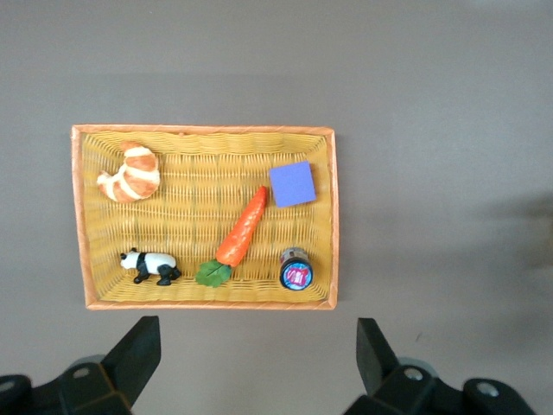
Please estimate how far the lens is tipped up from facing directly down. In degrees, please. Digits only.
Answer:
5
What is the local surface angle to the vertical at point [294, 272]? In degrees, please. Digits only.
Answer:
88
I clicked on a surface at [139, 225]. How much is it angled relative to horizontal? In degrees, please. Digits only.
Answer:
1
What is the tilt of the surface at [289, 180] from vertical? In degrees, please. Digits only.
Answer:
87
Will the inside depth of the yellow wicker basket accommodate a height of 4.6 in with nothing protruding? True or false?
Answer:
false
